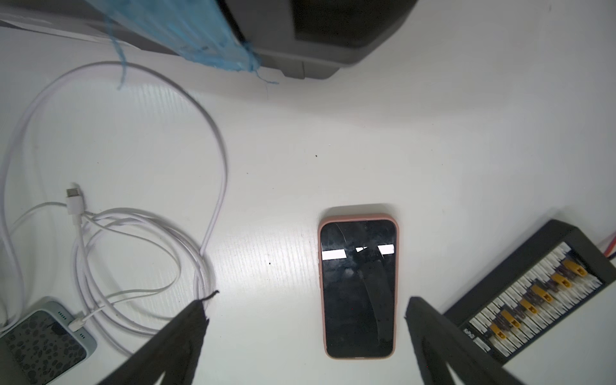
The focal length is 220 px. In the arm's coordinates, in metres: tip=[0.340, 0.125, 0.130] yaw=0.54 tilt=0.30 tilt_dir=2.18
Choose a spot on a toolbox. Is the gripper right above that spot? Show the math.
Toolbox: at (316, 29)
Spot straight below the gripper: (308, 224)
Error right in the image ≈ 0.003 m
Error up in the image ≈ 0.103 m
Image right, in the arm's axes = (cos(yaw), sin(yaw)) = (cos(0.54), sin(0.54)) = (0.858, 0.514)
Image up, in the arm's axes = (-sin(yaw), cos(yaw)) = (-0.514, 0.858)
Move = error right × image right + error up × image up = 0.003 × (0.858, 0.514) + 0.103 × (-0.514, 0.858) = (-0.050, 0.090) m
Target = tip + move = (0.340, 0.125) + (-0.050, 0.090) = (0.290, 0.215) m
Length of the move = √((-0.050)² + 0.090²) = 0.103 m
Lined up (within 0.02 m)? 0.103 ≥ 0.02, so no
